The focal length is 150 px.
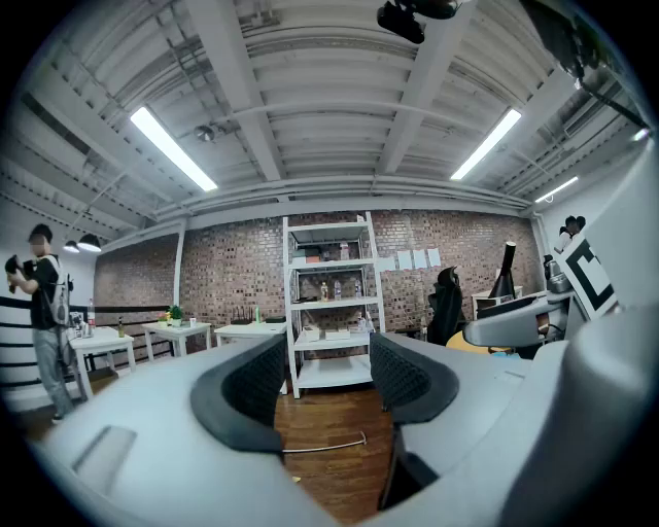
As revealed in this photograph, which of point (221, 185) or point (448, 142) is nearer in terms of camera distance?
point (448, 142)

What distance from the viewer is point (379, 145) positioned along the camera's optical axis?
1.720 metres

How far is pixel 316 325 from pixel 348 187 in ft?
6.399

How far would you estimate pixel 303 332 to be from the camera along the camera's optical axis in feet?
5.971

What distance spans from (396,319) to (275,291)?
1774 mm

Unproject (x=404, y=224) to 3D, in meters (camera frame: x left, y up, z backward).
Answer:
(-1.188, 0.597, -2.330)

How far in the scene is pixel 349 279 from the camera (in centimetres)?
214.2

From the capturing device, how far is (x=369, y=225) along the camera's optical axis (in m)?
1.638

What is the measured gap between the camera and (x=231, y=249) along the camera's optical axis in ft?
7.001

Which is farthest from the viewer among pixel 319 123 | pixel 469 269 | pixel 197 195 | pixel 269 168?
pixel 469 269

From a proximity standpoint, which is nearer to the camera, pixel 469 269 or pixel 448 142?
pixel 448 142

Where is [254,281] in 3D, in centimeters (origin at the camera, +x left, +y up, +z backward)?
(108.1, -28.3, -207.5)

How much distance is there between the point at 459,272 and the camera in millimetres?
2232

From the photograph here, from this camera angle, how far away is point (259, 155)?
1.404 metres

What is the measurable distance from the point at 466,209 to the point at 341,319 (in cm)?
320.8

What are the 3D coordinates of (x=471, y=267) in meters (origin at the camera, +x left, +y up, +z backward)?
(-2.563, -0.098, -2.258)

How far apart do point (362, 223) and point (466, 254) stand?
2256 millimetres

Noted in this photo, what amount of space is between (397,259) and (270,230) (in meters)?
1.971

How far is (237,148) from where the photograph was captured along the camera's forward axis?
1509 millimetres

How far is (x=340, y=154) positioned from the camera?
73.64 inches

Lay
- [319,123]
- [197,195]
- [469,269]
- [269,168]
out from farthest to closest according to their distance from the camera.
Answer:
[469,269] > [197,195] > [269,168] > [319,123]

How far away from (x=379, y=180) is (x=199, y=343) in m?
3.649

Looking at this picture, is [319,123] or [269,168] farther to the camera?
[269,168]
